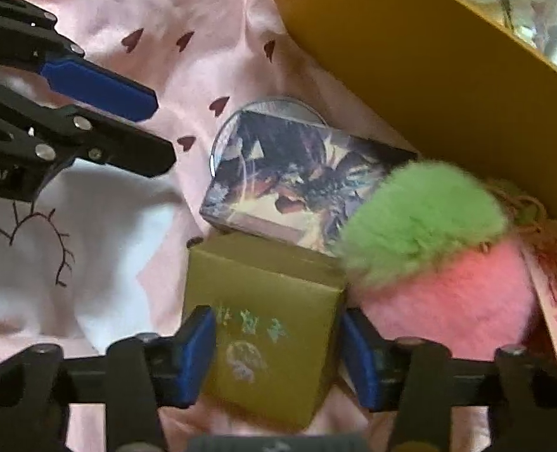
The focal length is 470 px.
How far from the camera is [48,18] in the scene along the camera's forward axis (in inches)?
7.65

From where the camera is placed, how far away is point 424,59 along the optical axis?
15.9 centimetres

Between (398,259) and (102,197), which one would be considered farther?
(102,197)

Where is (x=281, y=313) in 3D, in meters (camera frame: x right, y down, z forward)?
(0.001, 0.026, 0.143)

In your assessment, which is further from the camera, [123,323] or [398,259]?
[123,323]

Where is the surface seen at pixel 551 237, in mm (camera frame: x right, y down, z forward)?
(94, 5, 144)

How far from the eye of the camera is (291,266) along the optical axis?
152 millimetres

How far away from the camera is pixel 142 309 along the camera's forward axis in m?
0.217

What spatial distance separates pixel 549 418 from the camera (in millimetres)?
60

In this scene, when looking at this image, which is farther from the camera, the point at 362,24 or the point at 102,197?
the point at 102,197

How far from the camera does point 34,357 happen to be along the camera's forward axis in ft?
0.273

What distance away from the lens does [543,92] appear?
0.113 meters

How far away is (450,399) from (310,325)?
0.224ft

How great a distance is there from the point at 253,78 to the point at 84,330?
0.175 m

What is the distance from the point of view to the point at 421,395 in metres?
0.076

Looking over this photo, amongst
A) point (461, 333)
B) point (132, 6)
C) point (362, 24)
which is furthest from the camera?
point (132, 6)

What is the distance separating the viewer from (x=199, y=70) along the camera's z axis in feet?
0.952

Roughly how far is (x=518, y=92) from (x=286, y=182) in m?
0.116

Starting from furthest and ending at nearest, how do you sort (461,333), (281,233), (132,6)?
1. (132,6)
2. (281,233)
3. (461,333)

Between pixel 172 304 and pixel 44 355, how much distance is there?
13.4cm

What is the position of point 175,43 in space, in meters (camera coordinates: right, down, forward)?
(-0.063, -0.111, 0.271)

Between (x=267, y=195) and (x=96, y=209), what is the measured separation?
82 millimetres

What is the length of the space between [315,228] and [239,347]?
0.246 ft
